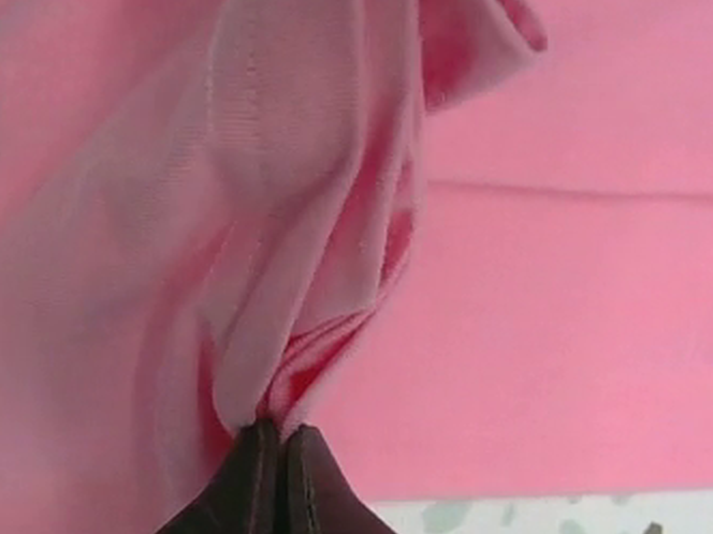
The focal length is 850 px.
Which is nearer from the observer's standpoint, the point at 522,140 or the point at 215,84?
the point at 215,84

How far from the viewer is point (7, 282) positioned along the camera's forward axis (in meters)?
0.180

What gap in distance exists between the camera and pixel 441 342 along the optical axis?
0.249m

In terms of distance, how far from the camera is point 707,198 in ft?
0.898

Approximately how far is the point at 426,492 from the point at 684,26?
0.156m

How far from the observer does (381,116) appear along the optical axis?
0.435 feet

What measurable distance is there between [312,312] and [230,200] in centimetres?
2.6

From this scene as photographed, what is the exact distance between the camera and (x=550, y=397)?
0.880 ft

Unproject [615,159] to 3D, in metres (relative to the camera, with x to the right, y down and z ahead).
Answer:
(0.074, -0.030, 0.254)

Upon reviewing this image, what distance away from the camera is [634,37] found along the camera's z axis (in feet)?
0.824

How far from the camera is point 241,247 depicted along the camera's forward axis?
0.486 feet

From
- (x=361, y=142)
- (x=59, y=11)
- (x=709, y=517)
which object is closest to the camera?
(x=361, y=142)

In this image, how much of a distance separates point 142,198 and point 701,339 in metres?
0.206

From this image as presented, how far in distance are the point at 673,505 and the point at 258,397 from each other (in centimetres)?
22.1

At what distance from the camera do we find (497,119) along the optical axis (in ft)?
0.779

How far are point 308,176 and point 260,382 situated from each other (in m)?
0.035

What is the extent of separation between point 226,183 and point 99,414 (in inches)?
2.73

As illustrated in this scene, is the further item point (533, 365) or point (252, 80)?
point (533, 365)

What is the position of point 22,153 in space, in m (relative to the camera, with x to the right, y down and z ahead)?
(-0.074, -0.025, 0.183)

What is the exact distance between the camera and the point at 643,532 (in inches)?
11.97

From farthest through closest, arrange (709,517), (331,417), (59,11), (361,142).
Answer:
1. (709,517)
2. (331,417)
3. (59,11)
4. (361,142)

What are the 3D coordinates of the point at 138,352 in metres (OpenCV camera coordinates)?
(-0.045, 0.018, 0.169)

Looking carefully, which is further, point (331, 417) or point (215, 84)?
point (331, 417)
